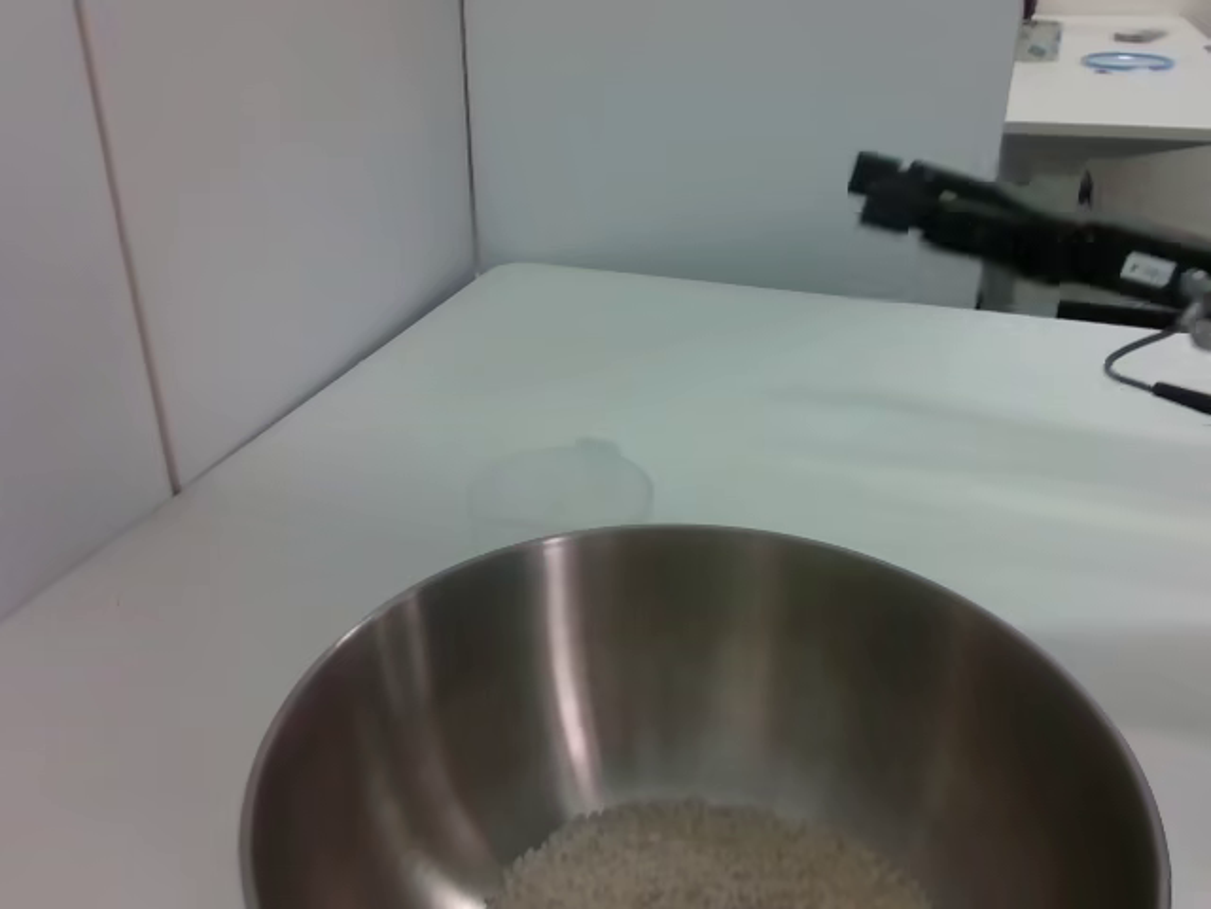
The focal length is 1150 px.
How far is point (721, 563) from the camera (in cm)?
38.9
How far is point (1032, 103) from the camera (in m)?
1.621
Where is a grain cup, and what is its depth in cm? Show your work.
Position in the image: (562, 487)
Opposite edges: (468, 506), (645, 474)
Size in pixels = √((645 − 468)² + (506 − 474)²) = 180 px
True size ≈ 9.5 cm
Depth = focal length × true size ÷ size in pixels = 1150 × 9.5 ÷ 180 = 60.7 cm
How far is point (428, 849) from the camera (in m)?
0.348
